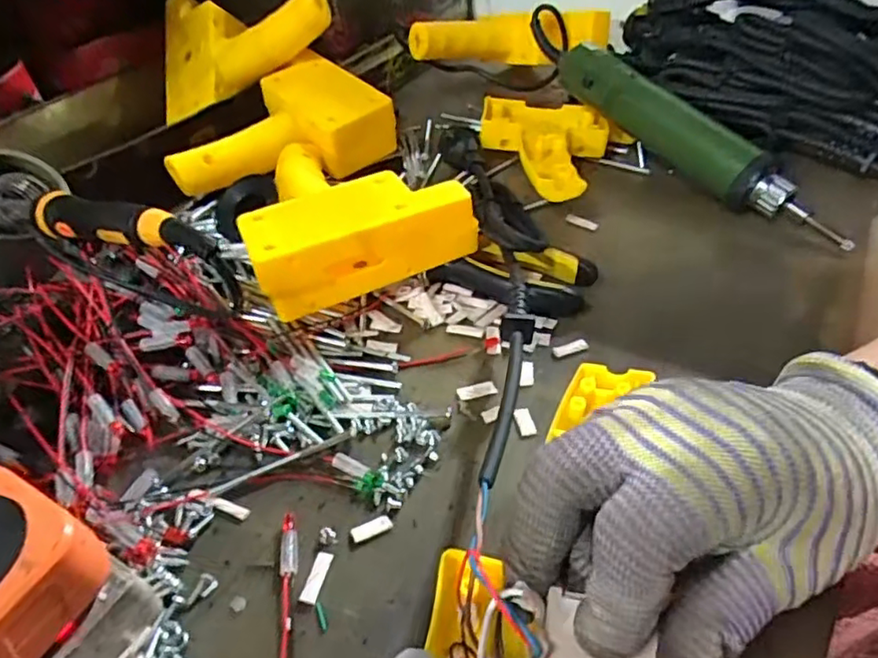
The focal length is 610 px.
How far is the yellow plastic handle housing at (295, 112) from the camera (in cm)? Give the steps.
Edges: (187, 196), (374, 87)
True size ≈ 16.1 cm
Apparent size = √((374 - 187)² + (196 - 87)²) = 216 px
Distance = focal length · true size / apparent size = 610 · 16.1 / 216 = 45.5 cm
